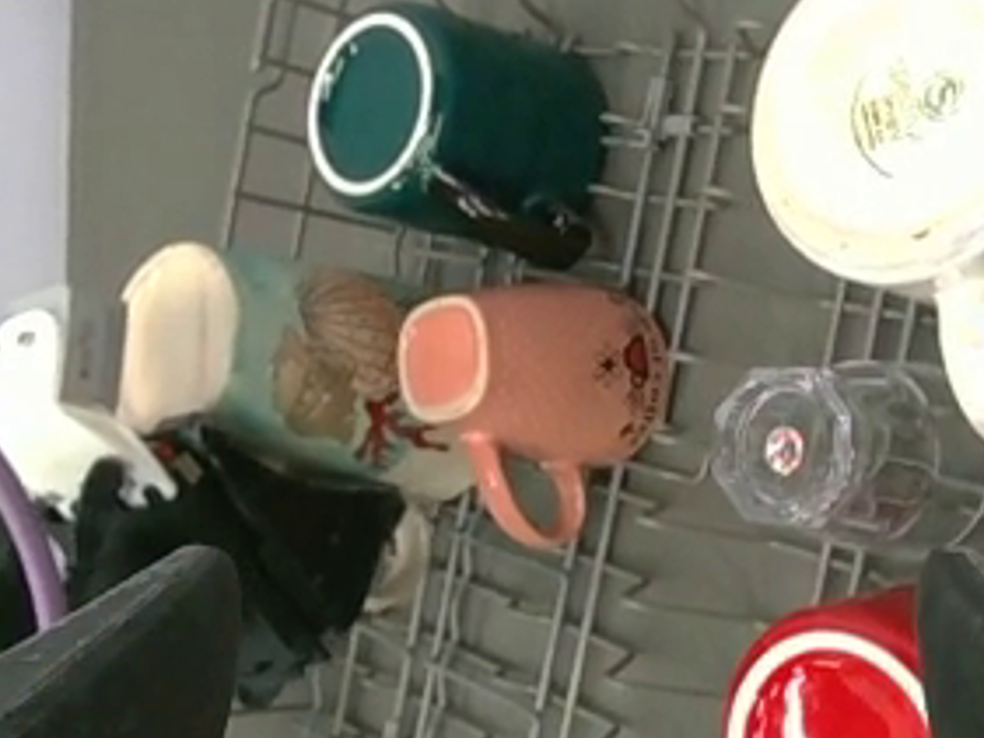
> Would shifting the cup a little to the left in the picture bring it closer to the pink mug seen at <544, 372> there?
[1] no
[2] yes
[2]
> From the camera's view, to catch the pink mug seen at <544, 372> before it topples sideways into the cup, put the support on its right or left side?
[1] left
[2] right
[2]
> If I tell someone to run a cable straight from the camera to one object, which needs less cable, the cup or the dark teal mug seen at <449, 127>?
[1] the dark teal mug
[2] the cup
[2]
> A graduated filter darkens the photo progressively toward its top edge. Which of the dark teal mug seen at <449, 127> or the pink mug seen at <544, 372> gets darkened more?
[1] the dark teal mug
[2] the pink mug
[1]
